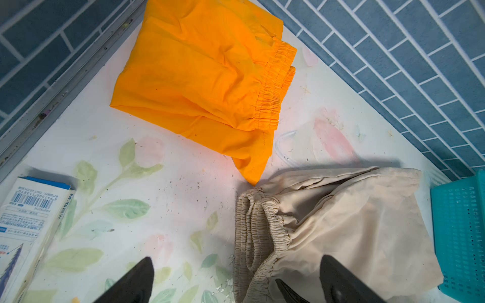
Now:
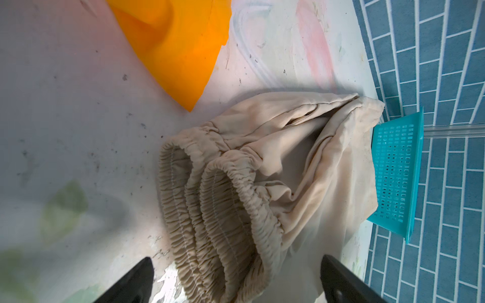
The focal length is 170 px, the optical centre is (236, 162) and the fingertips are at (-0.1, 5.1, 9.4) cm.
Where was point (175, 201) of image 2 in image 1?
[241, 220]
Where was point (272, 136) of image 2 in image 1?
[287, 193]
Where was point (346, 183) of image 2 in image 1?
[372, 236]
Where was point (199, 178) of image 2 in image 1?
[252, 209]
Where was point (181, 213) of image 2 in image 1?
[242, 226]
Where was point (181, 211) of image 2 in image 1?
[243, 225]
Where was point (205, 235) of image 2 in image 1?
[251, 237]
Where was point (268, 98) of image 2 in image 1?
[290, 175]
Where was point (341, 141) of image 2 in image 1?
[337, 198]
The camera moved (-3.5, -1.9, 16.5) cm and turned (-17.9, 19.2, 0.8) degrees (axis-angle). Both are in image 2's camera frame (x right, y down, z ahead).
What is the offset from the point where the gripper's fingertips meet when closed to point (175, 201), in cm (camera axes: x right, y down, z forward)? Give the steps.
In image 1: (241, 220)
Lens distortion: small, but non-square pixels can throw off triangulation
Estimated depth ≈ 12.2 cm
Right of the camera ≈ -4.4 cm
Down from the camera ≈ 2.6 cm
From the fingertips = (right, down, depth) - fingertips = (-4.4, 2.6, 12.2) - (-0.1, 5.1, 9.4) = (-4.3, -2.5, 2.8) cm
Between the fingers? no
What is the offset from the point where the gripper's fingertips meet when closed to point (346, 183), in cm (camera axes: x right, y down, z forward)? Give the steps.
In image 1: (372, 236)
Lens distortion: small
With the camera's turn undone = (372, 236) rotated by (17.9, -19.2, -0.8) degrees = (291, 170)
Parallax in x = 291 - 346 = -55 px
Pixels from centre = 291 - 236 = 55 px
Depth = (focal length · move right - pixels from centre · move ahead) / parallax = (170 · (-3.5) - 55 · 16.5) / (-55) = (-595 - 907.5) / (-55) = -1502.5 / (-55) = 27.3 cm
Right of the camera ≈ 17.7 cm
Down from the camera ≈ 3.1 cm
From the fingertips = (right, down, depth) - fingertips = (17.7, 3.1, 27.3) - (-0.1, 5.1, 9.4) = (17.8, -2.0, 17.9) cm
Between the fingers? no
